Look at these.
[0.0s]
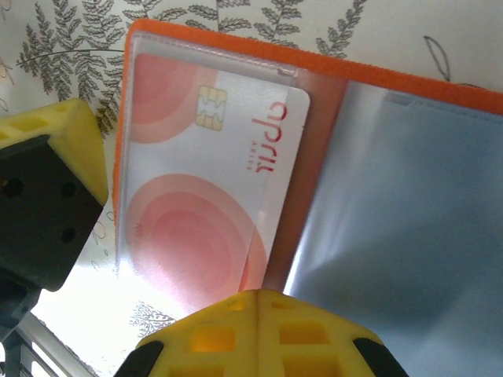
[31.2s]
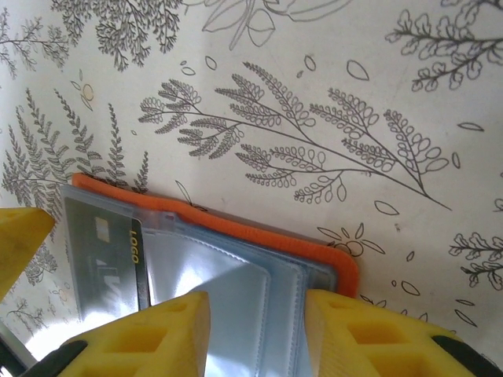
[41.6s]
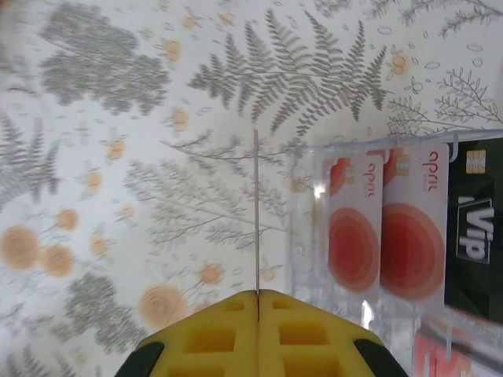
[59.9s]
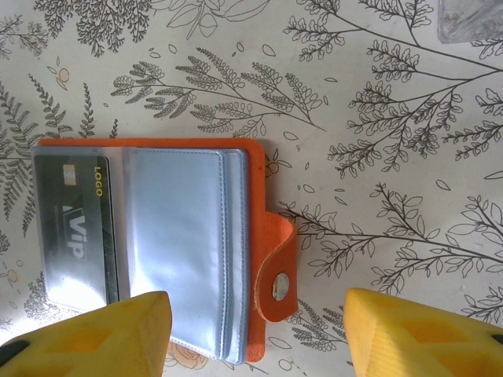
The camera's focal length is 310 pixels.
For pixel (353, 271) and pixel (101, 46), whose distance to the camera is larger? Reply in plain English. Between pixel (101, 46) and pixel (353, 271), the one that lies farther from the camera is pixel (101, 46).
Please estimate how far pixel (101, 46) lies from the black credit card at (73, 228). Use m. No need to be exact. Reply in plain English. Measured point to point, pixel (101, 46) and the black credit card at (73, 228) are 0.10 metres apart.
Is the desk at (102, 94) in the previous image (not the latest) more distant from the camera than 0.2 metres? yes
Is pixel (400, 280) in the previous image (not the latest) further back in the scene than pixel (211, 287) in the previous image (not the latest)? no
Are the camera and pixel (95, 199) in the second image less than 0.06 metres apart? no
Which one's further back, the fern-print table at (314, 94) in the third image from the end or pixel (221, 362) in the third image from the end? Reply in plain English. Of the two, the fern-print table at (314, 94) in the third image from the end and pixel (221, 362) in the third image from the end, the farther is pixel (221, 362) in the third image from the end.
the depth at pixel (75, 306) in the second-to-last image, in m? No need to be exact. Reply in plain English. The picture puts pixel (75, 306) in the second-to-last image at a depth of 0.28 metres.
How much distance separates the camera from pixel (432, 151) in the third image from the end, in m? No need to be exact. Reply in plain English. In camera coordinates, pixel (432, 151) in the third image from the end has a depth of 0.07 metres.
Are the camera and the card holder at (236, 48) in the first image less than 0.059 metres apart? no
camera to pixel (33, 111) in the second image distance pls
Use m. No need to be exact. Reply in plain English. Seen from the camera, pixel (33, 111) in the second image lies at a depth of 0.17 metres.
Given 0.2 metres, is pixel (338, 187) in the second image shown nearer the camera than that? yes
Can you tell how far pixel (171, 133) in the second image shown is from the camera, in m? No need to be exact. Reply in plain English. The range from the camera to pixel (171, 133) in the second image shown is 0.12 metres.
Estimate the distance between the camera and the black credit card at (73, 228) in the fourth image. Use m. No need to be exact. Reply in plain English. Relative to the camera, the black credit card at (73, 228) in the fourth image sits at a depth of 0.17 metres.
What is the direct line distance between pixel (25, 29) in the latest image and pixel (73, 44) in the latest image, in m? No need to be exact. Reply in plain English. The 3D distance between pixel (25, 29) in the latest image and pixel (73, 44) in the latest image comes to 0.04 metres.
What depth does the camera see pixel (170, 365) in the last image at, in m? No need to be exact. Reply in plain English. Pixel (170, 365) in the last image is at a depth of 0.17 metres.
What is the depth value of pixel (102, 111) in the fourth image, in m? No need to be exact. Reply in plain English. By my estimate, pixel (102, 111) in the fourth image is 0.16 metres from the camera.
